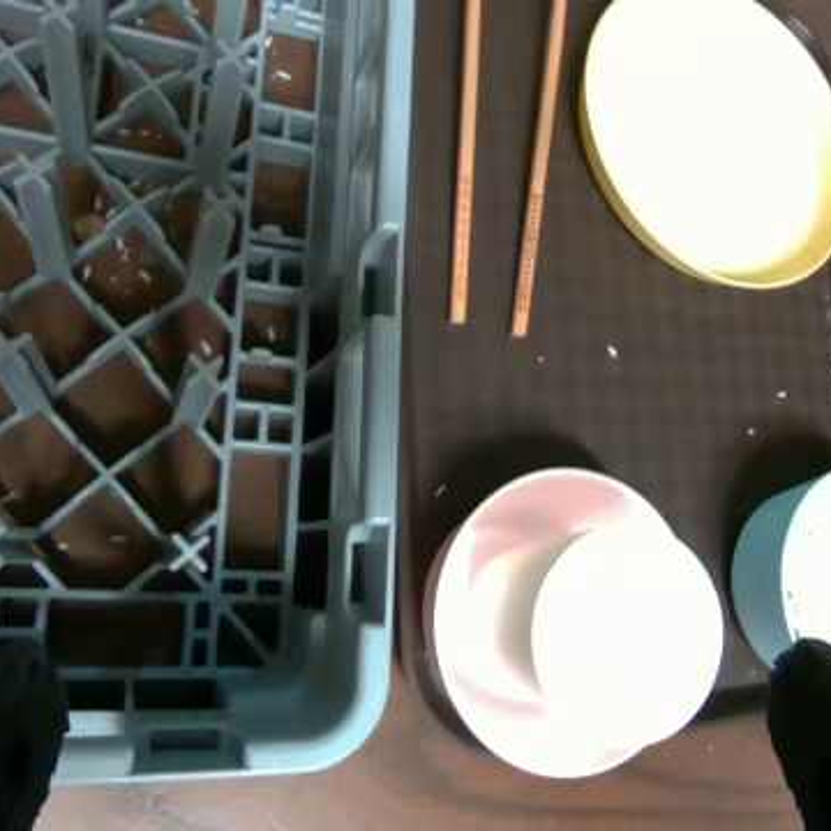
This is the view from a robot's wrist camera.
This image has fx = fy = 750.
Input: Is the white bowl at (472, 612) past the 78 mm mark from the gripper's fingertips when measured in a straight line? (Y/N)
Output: Y
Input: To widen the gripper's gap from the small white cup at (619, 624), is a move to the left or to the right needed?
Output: left
